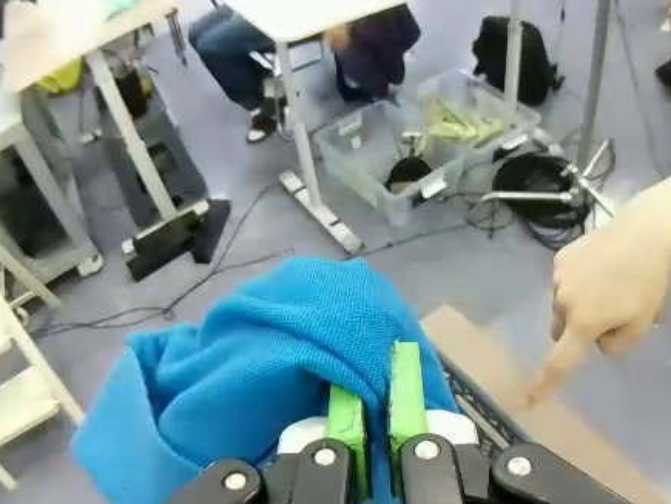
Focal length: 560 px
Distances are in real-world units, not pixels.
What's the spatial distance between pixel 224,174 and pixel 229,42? About 0.56 m.
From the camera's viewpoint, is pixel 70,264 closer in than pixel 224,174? Yes.
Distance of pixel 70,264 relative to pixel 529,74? About 2.02 m.
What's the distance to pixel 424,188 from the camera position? About 1.93 m.
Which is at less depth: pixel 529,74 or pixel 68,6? Pixel 68,6.
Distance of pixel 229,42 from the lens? About 2.12 m.
